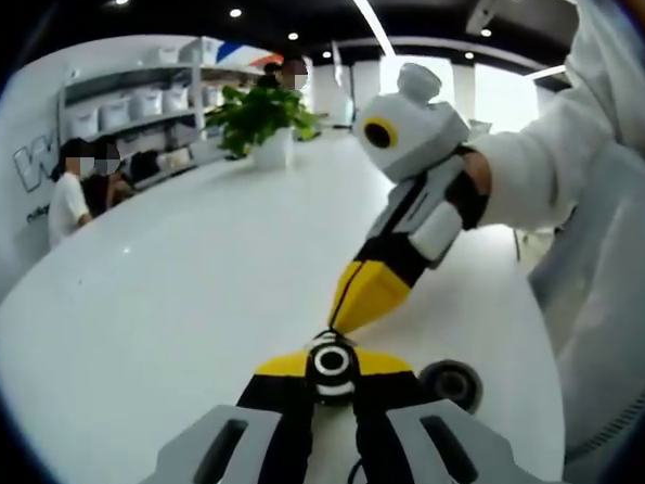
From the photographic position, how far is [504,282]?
17.7cm

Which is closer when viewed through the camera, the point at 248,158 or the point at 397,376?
the point at 397,376

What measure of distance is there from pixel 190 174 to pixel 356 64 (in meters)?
5.099

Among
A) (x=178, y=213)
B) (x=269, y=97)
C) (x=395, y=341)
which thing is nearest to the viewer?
(x=395, y=341)

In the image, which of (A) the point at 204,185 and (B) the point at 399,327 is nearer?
(B) the point at 399,327

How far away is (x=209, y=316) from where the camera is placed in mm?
174

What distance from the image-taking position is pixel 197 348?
0.470 feet

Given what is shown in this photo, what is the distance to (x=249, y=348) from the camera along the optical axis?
0.146 metres

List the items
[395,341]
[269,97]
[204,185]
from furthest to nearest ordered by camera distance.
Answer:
[204,185], [269,97], [395,341]

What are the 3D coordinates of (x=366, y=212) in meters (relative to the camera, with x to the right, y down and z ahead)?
(0.067, -0.045, 0.342)

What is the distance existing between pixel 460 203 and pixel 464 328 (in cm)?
9.5

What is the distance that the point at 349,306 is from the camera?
130 millimetres

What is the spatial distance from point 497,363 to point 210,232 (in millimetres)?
372

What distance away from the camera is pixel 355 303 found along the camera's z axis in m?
0.129

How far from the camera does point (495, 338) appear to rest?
12.7 cm

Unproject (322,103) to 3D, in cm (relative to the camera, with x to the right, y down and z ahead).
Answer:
(-0.9, -308.7, 448.3)

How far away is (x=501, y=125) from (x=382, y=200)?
17.188 feet

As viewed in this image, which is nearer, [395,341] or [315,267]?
[395,341]

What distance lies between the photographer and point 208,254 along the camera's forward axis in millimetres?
265

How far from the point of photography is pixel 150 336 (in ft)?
0.485

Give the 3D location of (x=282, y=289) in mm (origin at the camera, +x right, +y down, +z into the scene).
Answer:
(-36, 42, 202)

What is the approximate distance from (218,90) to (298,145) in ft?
5.413

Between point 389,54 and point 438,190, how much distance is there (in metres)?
5.431
